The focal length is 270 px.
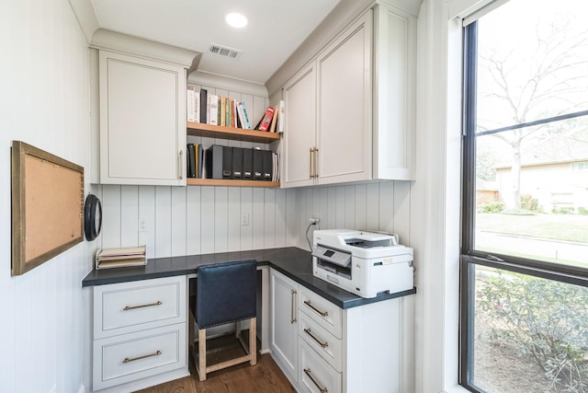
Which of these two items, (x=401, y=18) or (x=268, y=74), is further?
(x=268, y=74)

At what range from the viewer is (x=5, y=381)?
2.73ft

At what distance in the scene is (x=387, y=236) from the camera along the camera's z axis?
5.51 feet

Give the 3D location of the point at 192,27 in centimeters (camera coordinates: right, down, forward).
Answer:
(-68, -114, 184)

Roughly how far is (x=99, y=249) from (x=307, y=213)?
178 centimetres

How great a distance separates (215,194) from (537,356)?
95.6 inches

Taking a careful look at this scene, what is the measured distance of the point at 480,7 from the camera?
1380mm

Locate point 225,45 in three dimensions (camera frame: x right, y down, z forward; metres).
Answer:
(-0.51, -1.13, 2.06)

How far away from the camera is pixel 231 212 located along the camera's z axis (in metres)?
2.68

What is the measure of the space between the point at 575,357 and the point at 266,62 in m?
2.56

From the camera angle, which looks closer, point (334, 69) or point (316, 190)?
point (334, 69)

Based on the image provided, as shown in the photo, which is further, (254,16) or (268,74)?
(268,74)

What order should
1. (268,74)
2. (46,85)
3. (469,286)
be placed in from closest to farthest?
(46,85) < (469,286) < (268,74)

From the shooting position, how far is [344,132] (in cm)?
174

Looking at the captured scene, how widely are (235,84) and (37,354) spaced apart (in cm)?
236

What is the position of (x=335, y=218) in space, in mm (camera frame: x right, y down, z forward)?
(359, 189, 2348)

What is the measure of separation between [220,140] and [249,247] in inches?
42.8

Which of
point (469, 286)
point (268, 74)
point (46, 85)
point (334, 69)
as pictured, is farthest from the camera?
point (268, 74)

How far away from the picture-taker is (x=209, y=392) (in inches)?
74.1

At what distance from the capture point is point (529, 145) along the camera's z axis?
128 cm

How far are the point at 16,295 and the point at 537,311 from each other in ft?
6.73

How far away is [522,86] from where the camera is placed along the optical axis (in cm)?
130

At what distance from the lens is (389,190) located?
184 cm
